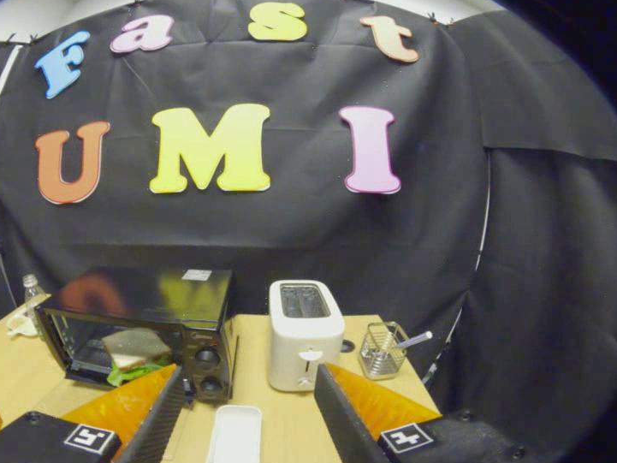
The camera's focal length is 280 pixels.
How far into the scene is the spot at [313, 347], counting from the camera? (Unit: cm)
Around 38.8cm
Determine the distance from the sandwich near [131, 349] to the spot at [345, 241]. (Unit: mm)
Around 628mm
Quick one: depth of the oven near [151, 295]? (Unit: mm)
Around 379mm
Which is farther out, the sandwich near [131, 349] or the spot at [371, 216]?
The spot at [371, 216]
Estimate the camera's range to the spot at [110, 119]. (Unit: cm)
Around 63.0cm
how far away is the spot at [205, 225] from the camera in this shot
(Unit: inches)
Around 29.3in
